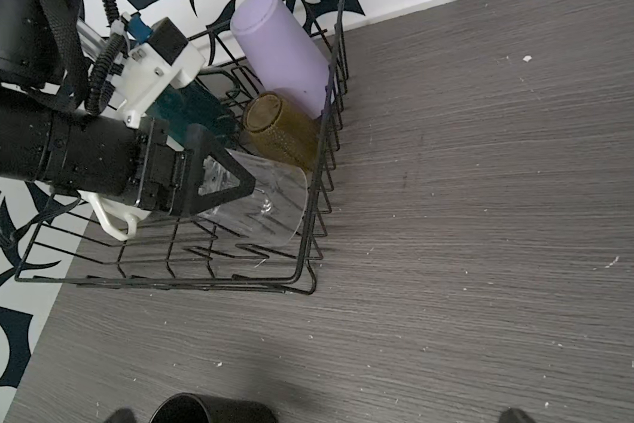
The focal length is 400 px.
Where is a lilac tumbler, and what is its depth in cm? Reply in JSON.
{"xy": [287, 61], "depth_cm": 43.6}
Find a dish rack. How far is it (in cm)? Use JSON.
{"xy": [148, 262], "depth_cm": 59.1}
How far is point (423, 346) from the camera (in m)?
0.351
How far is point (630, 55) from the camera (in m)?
0.366
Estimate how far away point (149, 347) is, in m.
0.521
